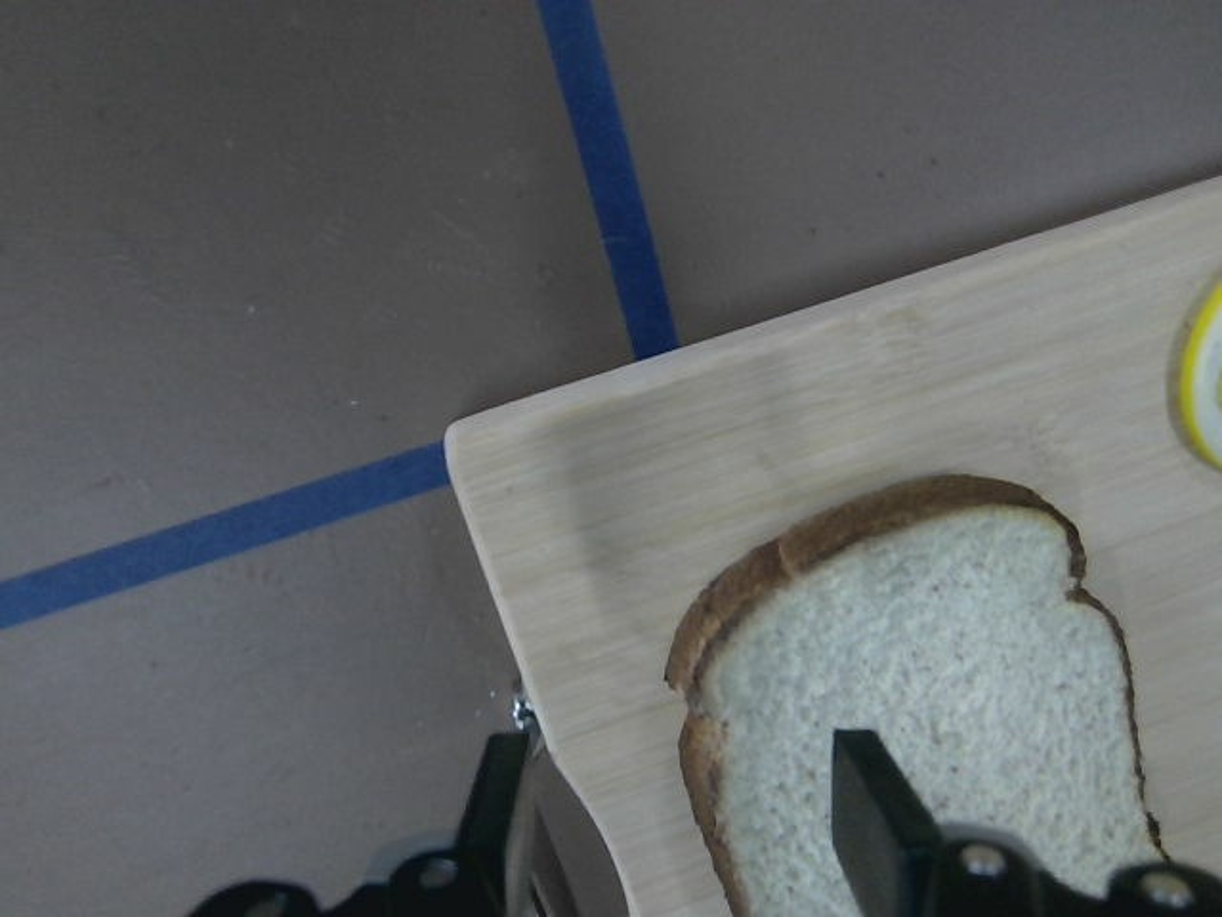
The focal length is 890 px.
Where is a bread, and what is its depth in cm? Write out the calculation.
Pixel: (923, 616)
Edge pixels: (681, 742), (1127, 666)
Apparent span = √((1127 - 681)² + (742 - 666)²) = 452 px
Physical span ≈ 10.3 cm
Distance = focal length · physical span / apparent span = 890 · 10.3 / 452 = 20.3 cm
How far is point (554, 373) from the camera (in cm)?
18.7
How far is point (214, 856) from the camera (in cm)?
20.9
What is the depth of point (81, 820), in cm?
20.1
